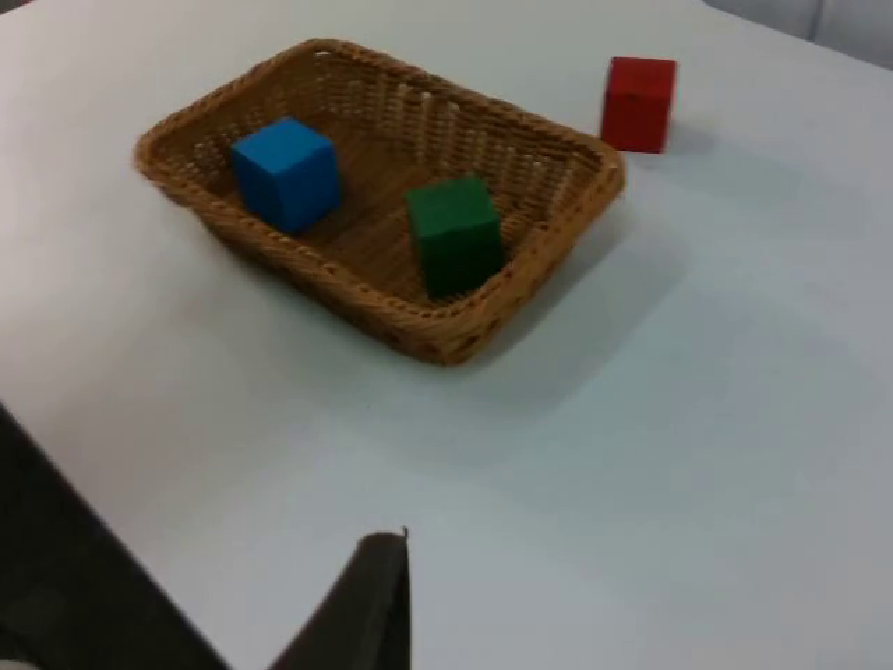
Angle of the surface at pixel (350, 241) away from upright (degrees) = 89
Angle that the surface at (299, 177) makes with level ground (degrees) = 88
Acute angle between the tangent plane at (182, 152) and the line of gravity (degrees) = 12
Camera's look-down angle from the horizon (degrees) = 47
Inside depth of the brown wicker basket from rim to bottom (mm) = 57
